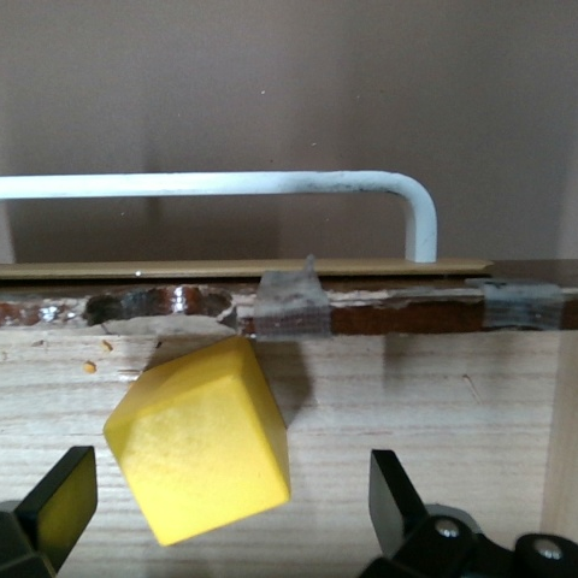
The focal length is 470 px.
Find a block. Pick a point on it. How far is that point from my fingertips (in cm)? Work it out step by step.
Where the fingertips would meet: pixel (237, 460), depth ~ 16.4 cm
Block: pixel (199, 441), depth ~ 15.2 cm
Forward = object depth - fingertip depth = 15.2 - 16.4 = -1.2 cm
Right of the fingertips ~ -1.2 cm
Down from the fingertips ~ -1.0 cm
Distance = sqrt(forward**2 + right**2 + down**2) = sqrt((-1.2)**2 + (-1.2)**2 + (-1.0)**2) = 2.0 cm
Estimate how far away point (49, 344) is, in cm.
20.0
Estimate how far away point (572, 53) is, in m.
0.277
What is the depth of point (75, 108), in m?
0.289
